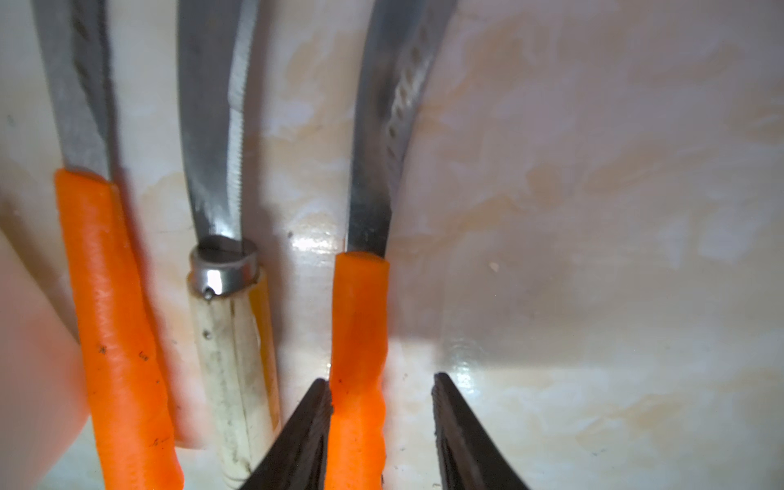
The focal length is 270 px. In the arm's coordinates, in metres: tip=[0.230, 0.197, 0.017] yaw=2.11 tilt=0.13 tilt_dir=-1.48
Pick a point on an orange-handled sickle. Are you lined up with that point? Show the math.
Orange-handled sickle: at (360, 323)
Spot straight below the gripper: (384, 393)
Error right in the picture ≈ -0.007 m
Error up in the picture ≈ 0.030 m
Picture right, in the arm's axes = (cos(yaw), sin(yaw)) = (cos(2.11), sin(2.11)) = (-0.513, 0.858)
Picture up, in the arm's axes = (-sin(yaw), cos(yaw)) = (-0.858, -0.513)
Move = error right × picture right + error up × picture up = -0.007 × (-0.513, 0.858) + 0.030 × (-0.858, -0.513) = (-0.022, -0.021) m
Goal = tip + move = (0.230, 0.197) + (-0.022, -0.021) = (0.208, 0.176) m
Length of the move = √((-0.022)² + (-0.021)²) = 0.030 m
Lined up (within 0.02 m)? 0.030 ≥ 0.02, so no
